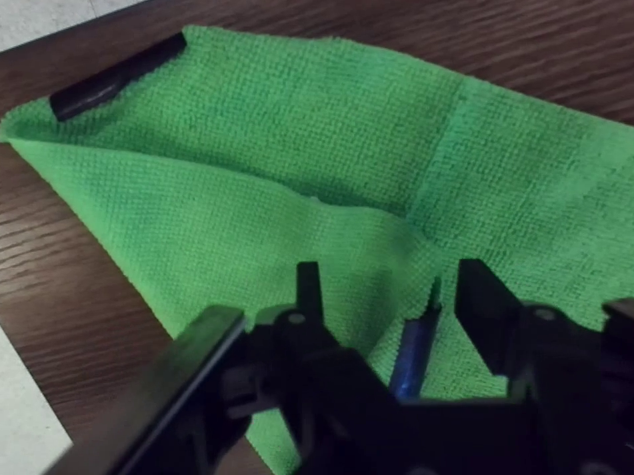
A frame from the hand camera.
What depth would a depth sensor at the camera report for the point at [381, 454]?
approximately 2.9 inches

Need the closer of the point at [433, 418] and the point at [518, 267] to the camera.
the point at [433, 418]

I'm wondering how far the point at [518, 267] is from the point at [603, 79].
approximately 2.7 inches

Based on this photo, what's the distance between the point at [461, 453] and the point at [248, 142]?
approximately 5.0 inches

